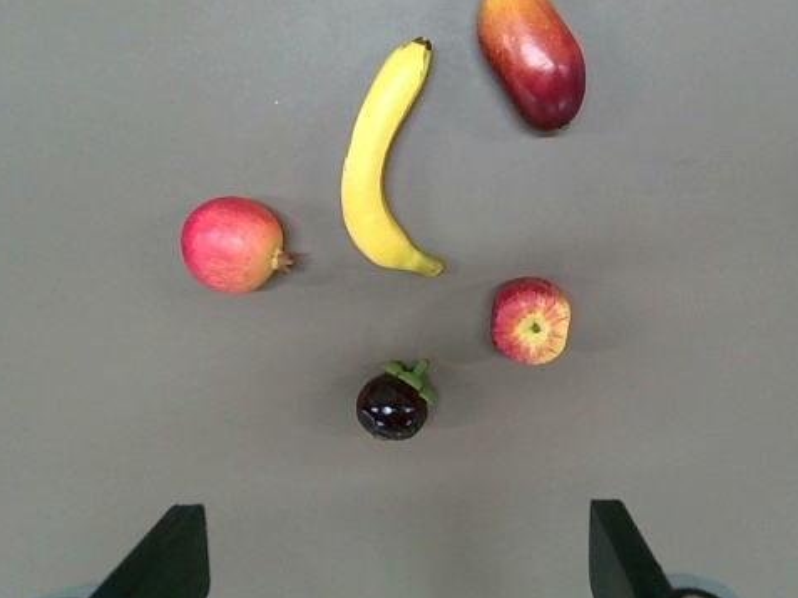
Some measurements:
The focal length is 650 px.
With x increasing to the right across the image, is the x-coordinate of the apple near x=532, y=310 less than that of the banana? no
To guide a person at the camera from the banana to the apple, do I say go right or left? right
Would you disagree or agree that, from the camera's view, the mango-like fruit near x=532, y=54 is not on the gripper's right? disagree
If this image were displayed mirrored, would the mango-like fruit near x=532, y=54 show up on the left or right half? left
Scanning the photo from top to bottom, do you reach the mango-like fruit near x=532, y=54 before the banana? yes
